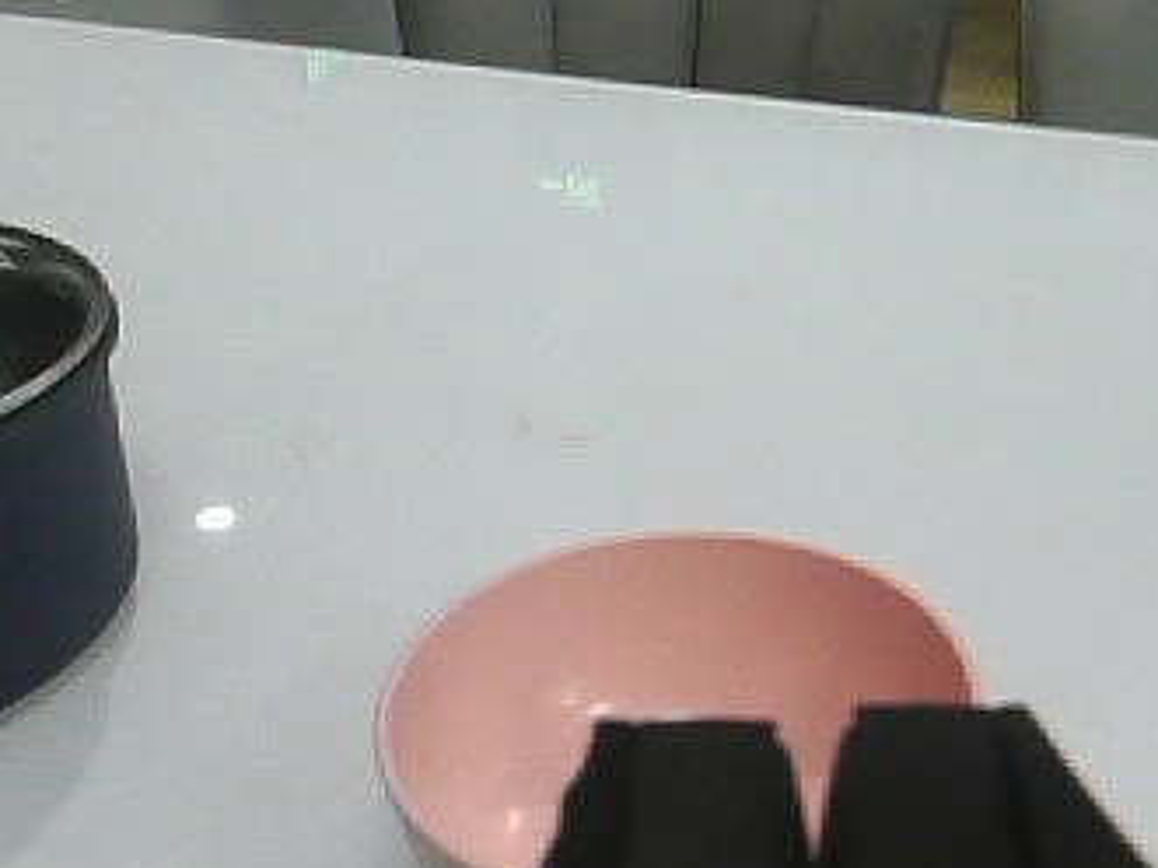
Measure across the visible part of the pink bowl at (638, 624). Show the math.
Real span ≈ 13.5 cm
Edge pixels: (388, 791), (924, 606)
Span in the image = √((924 − 388)² + (791 − 606)²) = 567 px
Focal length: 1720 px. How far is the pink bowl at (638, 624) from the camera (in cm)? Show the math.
Distance = focal length × real span / span in the image = 1720 × 13.5 / 567 = 41.0 cm
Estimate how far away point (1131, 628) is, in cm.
51.3
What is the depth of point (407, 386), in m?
0.645
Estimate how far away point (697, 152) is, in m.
0.887
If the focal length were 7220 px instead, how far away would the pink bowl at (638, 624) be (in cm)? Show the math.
Distance = focal length × real span / span in the image = 7220 × 13.5 / 567 = 171.9 cm
